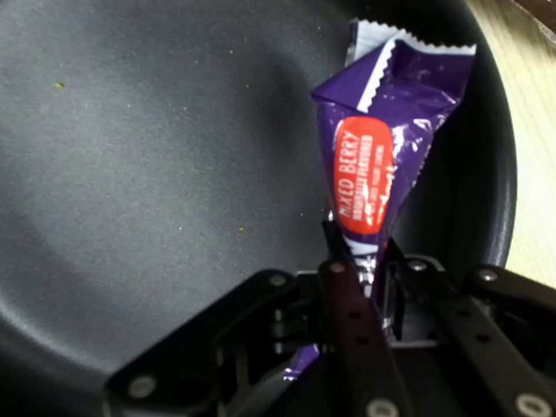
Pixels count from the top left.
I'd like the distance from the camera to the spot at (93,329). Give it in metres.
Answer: 0.231
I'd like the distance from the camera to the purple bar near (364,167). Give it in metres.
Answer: 0.134
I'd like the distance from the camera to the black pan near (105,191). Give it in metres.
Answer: 0.206
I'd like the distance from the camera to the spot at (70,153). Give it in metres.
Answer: 0.197
